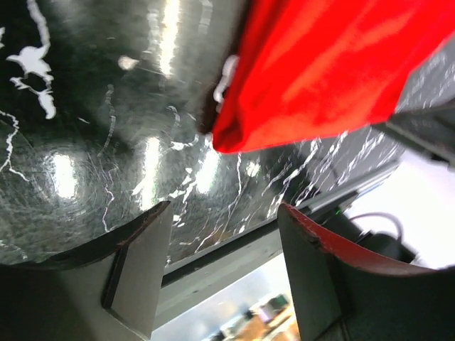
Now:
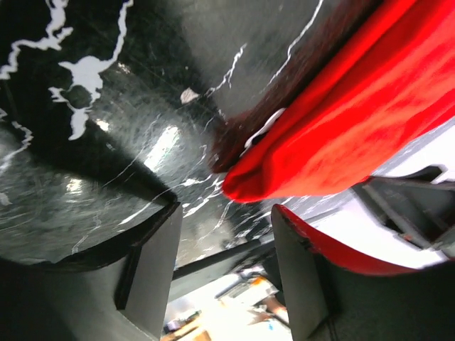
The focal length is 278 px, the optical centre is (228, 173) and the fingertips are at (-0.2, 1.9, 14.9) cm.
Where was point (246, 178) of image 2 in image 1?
[229, 131]
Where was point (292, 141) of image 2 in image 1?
[250, 81]
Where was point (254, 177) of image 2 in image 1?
[234, 127]
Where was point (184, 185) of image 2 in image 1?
[175, 149]
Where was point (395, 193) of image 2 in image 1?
[423, 121]
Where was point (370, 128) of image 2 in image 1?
[347, 53]
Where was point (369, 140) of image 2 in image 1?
[354, 65]
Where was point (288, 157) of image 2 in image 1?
[256, 99]
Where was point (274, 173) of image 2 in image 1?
[245, 118]
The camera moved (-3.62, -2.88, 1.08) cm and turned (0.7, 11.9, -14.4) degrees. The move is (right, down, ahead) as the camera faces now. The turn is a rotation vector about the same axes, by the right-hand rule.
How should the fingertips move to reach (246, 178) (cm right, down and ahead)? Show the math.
Match in image 1: (229, 131)
Lens distortion: small
Corrected for the turn = (229, 131) rotated by (-0.7, -11.9, 14.4) degrees = (181, 128)
Shift in x = 181 - 246 = -65 px
Pixels from centre = 181 - 228 = -47 px
Depth = (focal length * move right - pixels from centre * move ahead) / shift = (278 * (-3.62) - (-47) * 1.08) / (-65) = (-1006.36 - (-50.76)) / (-65) = -955.6 / (-65) = 14.7 cm
Right of the camera = (x - centre x) * depth / focal length = (246 - 228) * 14.7 / 278 = 1.0 cm
Down from the camera = (y - centre y) * depth / focal length = (178 - 173) * 14.7 / 278 = 0.3 cm
From the fingertips = (right, down, depth) - fingertips = (1.0, 0.3, 14.7) - (-0.2, 1.9, 14.9) = (1.2, -1.6, -0.2) cm
Would the fingertips close on that exact spot? maybe
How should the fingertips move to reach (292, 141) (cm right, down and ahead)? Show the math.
Match in image 1: (250, 81)
Lens distortion: small
Corrected for the turn = (250, 81) rotated by (-0.7, -11.9, 14.4) degrees = (214, 86)
Shift in x = 214 - 292 = -78 px
Pixels from centre = 214 - 228 = -14 px
Depth = (focal length * move right - pixels from centre * move ahead) / shift = (278 * (-3.62) - (-14) * 1.08) / (-78) = (-1006.36 - (-15.12)) / (-78) = -991.24 / (-78) = 12.7 cm
Right of the camera = (x - centre x) * depth / focal length = (292 - 228) * 12.7 / 278 = 2.9 cm
Down from the camera = (y - centre y) * depth / focal length = (141 - 173) * 12.7 / 278 = -1.5 cm
From the fingertips = (right, down, depth) - fingertips = (2.9, -1.5, 12.7) - (-0.2, 1.9, 14.9) = (3.1, -3.4, -2.2) cm
Would the fingertips close on that exact spot? no
